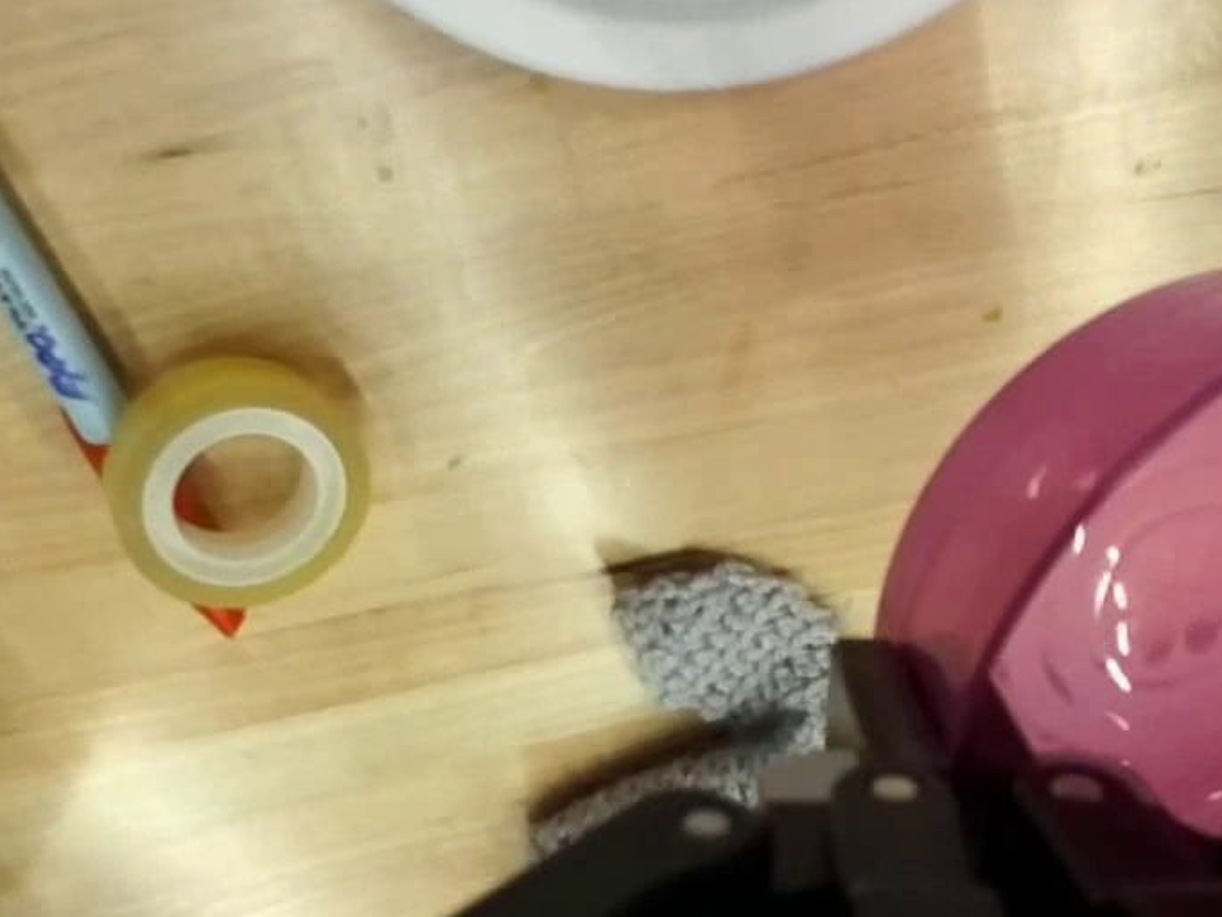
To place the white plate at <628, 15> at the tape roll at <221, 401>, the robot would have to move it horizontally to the left in the image.
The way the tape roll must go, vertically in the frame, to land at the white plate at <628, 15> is up.
